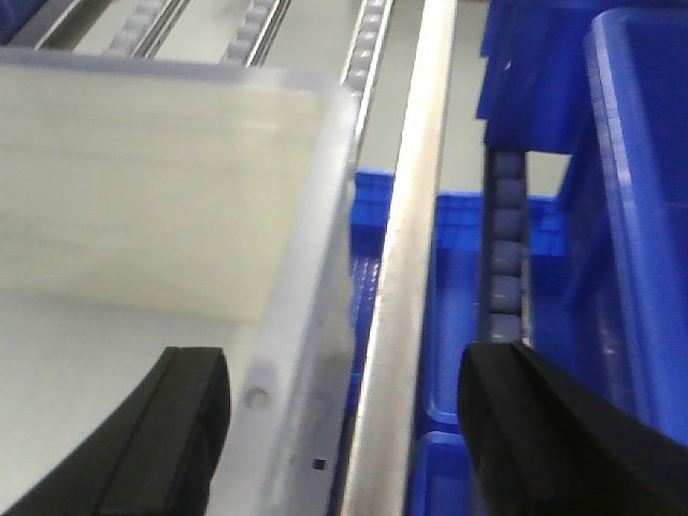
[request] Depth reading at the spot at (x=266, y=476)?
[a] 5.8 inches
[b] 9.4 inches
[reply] a
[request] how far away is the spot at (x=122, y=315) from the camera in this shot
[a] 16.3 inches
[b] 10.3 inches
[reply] a
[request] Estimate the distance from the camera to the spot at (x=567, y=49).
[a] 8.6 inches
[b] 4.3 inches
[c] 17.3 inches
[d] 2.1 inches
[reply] c
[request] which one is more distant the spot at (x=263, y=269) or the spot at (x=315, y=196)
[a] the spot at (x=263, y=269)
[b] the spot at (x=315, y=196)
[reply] a
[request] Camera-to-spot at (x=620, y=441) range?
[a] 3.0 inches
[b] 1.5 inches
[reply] a
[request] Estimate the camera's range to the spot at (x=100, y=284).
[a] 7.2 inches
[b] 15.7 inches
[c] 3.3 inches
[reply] b
